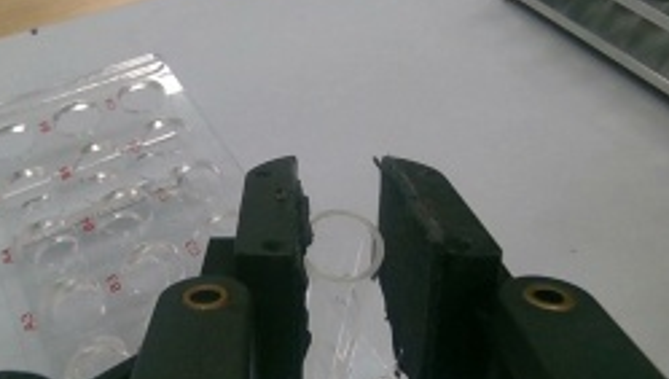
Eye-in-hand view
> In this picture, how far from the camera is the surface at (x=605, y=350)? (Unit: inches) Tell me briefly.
Seen from the camera, the surface at (x=605, y=350) lies at a depth of 2.6 inches.
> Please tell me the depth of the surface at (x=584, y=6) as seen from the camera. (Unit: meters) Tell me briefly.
The depth of the surface at (x=584, y=6) is 0.360 meters.
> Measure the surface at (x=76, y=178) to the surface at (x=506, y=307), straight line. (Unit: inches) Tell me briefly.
distance from the surface at (x=76, y=178) to the surface at (x=506, y=307) is roughly 6.0 inches
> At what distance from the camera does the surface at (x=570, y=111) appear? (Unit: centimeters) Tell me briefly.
The surface at (x=570, y=111) has a depth from the camera of 32.7 centimeters.
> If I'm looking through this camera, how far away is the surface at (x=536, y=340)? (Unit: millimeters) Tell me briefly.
Looking through the camera, the surface at (x=536, y=340) is about 67 millimeters away.
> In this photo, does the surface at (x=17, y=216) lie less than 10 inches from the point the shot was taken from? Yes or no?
yes
